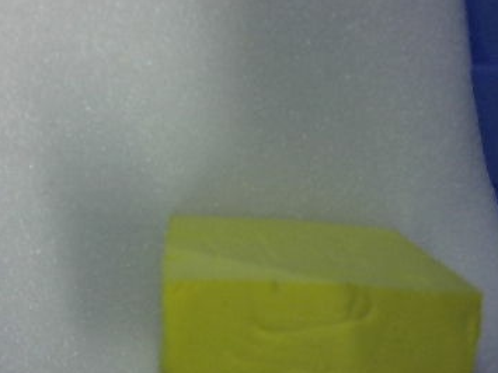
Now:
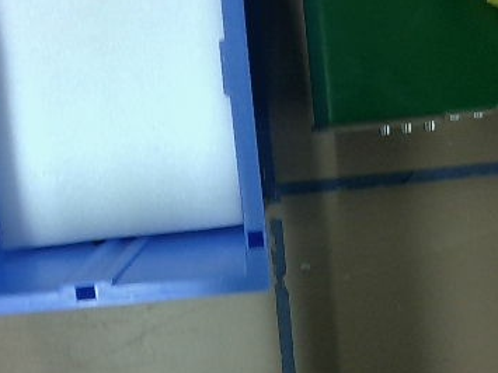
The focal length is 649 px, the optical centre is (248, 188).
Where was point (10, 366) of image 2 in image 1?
out of view
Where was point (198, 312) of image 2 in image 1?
out of view
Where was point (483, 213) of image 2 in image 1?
out of view
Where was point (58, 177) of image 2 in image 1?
out of view
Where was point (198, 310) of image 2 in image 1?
out of view
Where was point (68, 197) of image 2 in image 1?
out of view
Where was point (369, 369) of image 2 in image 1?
out of view
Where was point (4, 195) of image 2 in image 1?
out of view
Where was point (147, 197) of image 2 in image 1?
out of view
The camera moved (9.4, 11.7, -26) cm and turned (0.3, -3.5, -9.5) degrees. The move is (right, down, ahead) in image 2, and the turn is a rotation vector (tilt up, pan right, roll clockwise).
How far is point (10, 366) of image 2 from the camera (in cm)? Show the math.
Same point in image 1: out of view, so can't triangulate
Depth ≈ 51.7 cm
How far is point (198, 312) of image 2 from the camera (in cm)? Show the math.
Same point in image 1: out of view, so can't triangulate
Depth ≈ 50.5 cm
